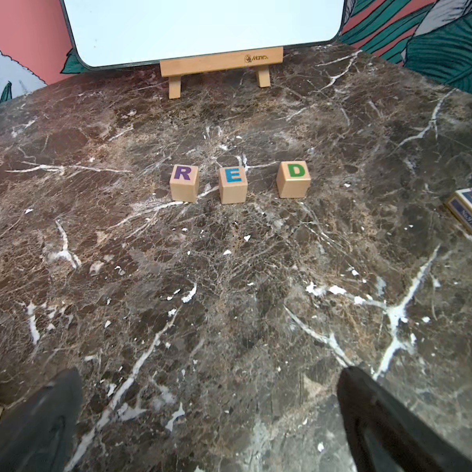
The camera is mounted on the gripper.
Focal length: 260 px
sideways + vertical offset from gripper axis to the small wooden easel
Use centimeters. Round it.
Correction is 8 centimetres right and 13 centimetres up.
In the direction the fingers point, how far is the small wooden easel ahead of the jaws? Use centimeters. Round it.
It's 42 centimetres.
